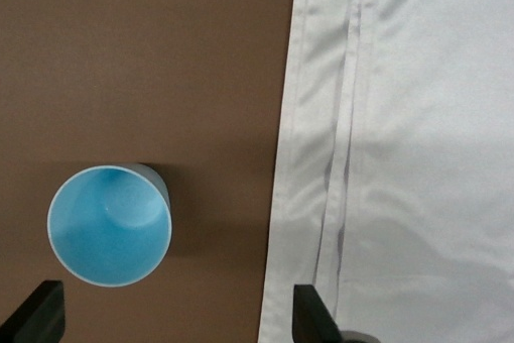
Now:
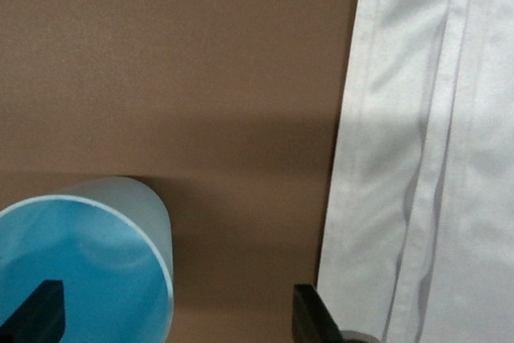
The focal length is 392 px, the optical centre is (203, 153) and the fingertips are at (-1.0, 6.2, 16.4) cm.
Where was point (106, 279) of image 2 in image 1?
[125, 234]
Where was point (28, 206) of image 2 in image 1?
[85, 177]
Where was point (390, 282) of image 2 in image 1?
[317, 233]
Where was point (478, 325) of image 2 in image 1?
[378, 261]
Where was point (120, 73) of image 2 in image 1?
[134, 94]
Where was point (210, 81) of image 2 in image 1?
[193, 99]
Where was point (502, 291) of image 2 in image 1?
[392, 237]
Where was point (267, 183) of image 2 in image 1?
[233, 167]
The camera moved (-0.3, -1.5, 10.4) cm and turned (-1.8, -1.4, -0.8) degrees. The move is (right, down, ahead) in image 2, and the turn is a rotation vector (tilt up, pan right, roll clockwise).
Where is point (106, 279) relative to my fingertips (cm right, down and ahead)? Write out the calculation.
In image 1: (125, 234)
Lens distortion: small
Corrected for the turn = (125, 234) rotated by (1.8, 1.4, 0.8) degrees = (134, 220)
Parallax in y = 220 - 279 = -59 px
Pixels from centre = 220 - 153 = 67 px
Depth = (focal length * move down - pixels from centre * move ahead) / parallax = (392 * (-1.5) - 67 * 10.4) / (-59) = (-588 - 696.8) / (-59) = -1284.8 / (-59) = 21.8 cm
Right of the camera = (x - centre x) * depth / focal length = (106 - 203) * 21.8 / 392 = -5.4 cm
Down from the camera = (y - centre y) * depth / focal length = (279 - 153) * 21.8 / 392 = 7.0 cm
From the fingertips = (right, down, depth) - fingertips = (-5.4, 7.0, 21.8) - (-1.0, 6.2, 16.4) = (-4.4, 0.8, 5.4) cm
If I closed now, would that point be between the fingertips? no
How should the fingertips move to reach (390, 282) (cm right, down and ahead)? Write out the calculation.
In image 1: (317, 233)
Lens distortion: small
Corrected for the turn = (317, 233) rotated by (1.8, 1.4, 0.8) degrees = (326, 222)
Parallax in x = 326 - 390 = -64 px
Pixels from centre = 326 - 203 = 123 px
Depth = (focal length * move right - pixels from centre * move ahead) / parallax = (392 * (-0.3) - 123 * 10.4) / (-64) = (-117.6 - 1279.2) / (-64) = -1396.8 / (-64) = 21.8 cm
Right of the camera = (x - centre x) * depth / focal length = (390 - 203) * 21.8 / 392 = 10.4 cm
Down from the camera = (y - centre y) * depth / focal length = (282 - 153) * 21.8 / 392 = 7.2 cm
From the fingertips = (right, down, depth) - fingertips = (10.4, 7.2, 21.8) - (-1.0, 6.2, 16.4) = (11.4, 1.0, 5.4) cm
If I closed now, would that point be between the fingertips? no
